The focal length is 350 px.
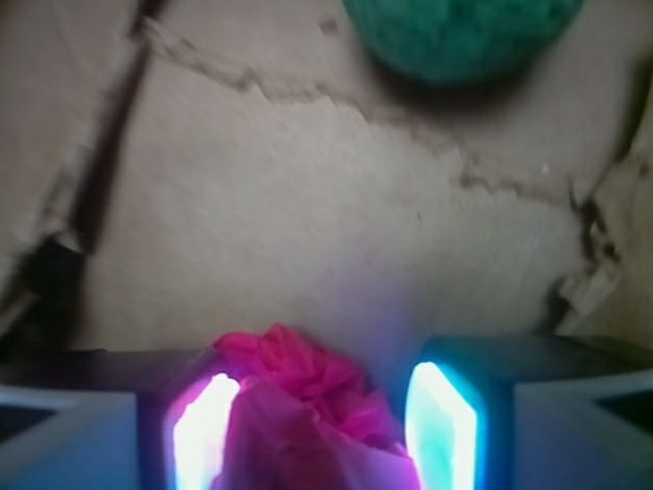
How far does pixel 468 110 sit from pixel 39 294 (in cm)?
9.9

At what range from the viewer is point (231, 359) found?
71 mm

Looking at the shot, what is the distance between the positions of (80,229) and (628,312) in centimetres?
12.1

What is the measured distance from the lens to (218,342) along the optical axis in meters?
0.076

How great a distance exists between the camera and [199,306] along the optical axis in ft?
0.253

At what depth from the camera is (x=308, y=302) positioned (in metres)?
0.075

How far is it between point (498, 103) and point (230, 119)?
55mm

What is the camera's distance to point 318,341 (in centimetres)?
7.5

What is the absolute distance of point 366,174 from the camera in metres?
0.072

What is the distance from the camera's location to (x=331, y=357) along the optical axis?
0.071m

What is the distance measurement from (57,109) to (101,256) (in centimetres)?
3.7

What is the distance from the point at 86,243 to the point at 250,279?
4.2 cm

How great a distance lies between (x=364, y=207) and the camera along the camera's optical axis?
0.238 feet

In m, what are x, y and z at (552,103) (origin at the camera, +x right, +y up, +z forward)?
(0.044, 0.028, 0.066)

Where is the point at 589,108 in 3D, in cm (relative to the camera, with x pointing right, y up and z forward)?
(5.1, 2.7, 6.5)

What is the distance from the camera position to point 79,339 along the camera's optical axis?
80 mm

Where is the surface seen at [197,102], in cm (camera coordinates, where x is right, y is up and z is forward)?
(-2.8, 3.1, 7.4)

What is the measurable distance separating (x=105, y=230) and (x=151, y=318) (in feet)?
0.077
